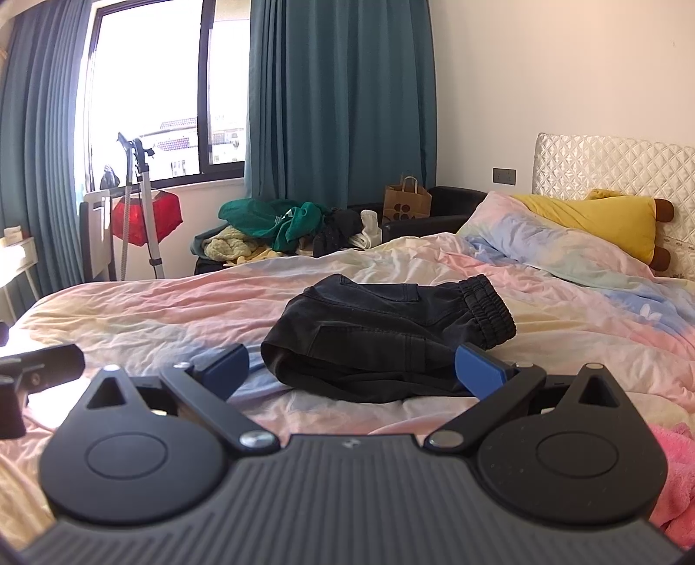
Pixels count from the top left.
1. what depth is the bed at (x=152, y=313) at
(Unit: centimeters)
That's 62.1 cm.
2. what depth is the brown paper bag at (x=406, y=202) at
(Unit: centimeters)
That's 187.9 cm.
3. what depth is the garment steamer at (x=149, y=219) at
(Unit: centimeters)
That's 118.6 cm.
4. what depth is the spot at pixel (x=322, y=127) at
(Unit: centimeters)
That's 183.1 cm.
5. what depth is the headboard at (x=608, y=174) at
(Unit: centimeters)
That's 89.6 cm.
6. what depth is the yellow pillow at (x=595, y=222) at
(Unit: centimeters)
That's 84.5 cm.
